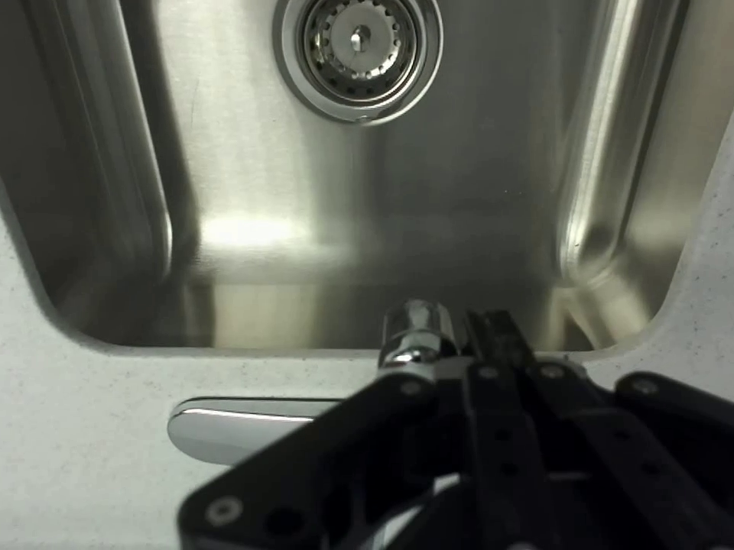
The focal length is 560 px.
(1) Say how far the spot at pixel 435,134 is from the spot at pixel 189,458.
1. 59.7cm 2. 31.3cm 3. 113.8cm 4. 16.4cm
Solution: 2.
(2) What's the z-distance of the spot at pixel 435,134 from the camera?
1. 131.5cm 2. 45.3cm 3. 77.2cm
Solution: 2.
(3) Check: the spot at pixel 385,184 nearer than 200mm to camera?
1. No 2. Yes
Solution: 1.
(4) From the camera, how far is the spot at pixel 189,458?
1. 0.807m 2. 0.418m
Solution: 2.
